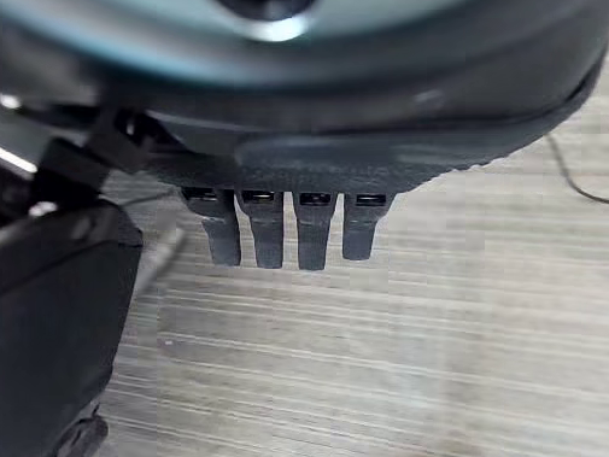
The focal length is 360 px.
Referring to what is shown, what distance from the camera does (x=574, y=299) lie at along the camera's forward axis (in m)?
0.539

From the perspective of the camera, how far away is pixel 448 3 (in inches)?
1.80

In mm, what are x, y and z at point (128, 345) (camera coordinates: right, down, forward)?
(-360, 240, 742)

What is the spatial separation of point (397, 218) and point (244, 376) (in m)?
0.399

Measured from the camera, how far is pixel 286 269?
67.3 centimetres

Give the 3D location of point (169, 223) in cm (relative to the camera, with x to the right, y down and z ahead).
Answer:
(-27.6, -0.9, 74.9)

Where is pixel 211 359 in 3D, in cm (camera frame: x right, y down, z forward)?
(-17.6, 25.0, 68.4)

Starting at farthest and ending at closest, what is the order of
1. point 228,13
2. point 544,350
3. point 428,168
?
point 544,350 > point 428,168 > point 228,13

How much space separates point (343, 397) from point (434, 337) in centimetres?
18.4

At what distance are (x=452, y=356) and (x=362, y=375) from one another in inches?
5.88

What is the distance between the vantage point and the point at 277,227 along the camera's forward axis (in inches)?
5.73

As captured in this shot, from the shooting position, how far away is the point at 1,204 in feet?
0.207

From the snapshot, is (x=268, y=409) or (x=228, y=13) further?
(x=268, y=409)

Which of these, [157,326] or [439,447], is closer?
[439,447]

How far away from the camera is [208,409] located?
2.191 ft

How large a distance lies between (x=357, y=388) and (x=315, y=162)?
23.76 inches

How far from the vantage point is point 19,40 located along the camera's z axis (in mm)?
45

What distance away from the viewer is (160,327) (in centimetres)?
73.0

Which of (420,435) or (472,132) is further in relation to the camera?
(420,435)

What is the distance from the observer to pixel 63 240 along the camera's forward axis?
7.1cm

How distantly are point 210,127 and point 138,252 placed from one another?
2.06 inches

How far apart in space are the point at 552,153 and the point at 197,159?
670mm

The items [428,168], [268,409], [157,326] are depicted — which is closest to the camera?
[428,168]
